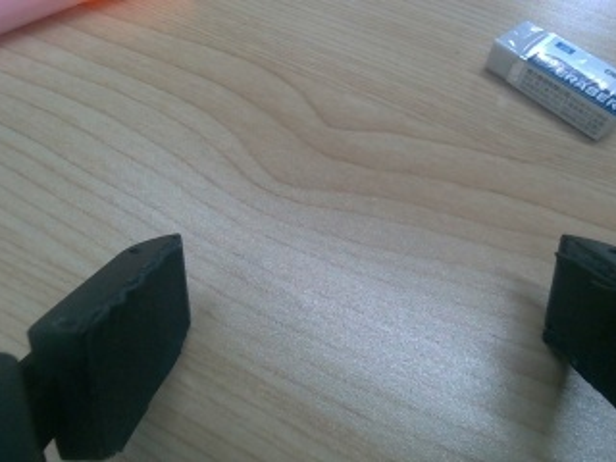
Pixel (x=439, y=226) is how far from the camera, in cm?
Pixel (x=439, y=226) sits about 11.0 cm away.
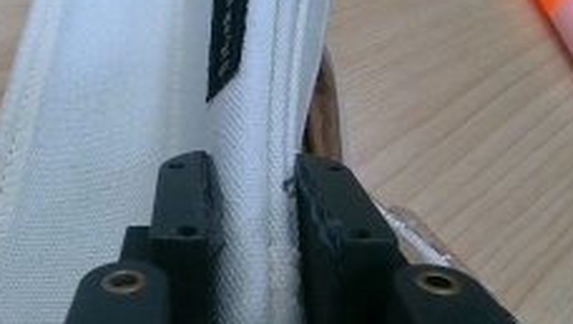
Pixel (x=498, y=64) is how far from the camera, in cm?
Pixel (x=498, y=64) sits about 27.5 cm away.
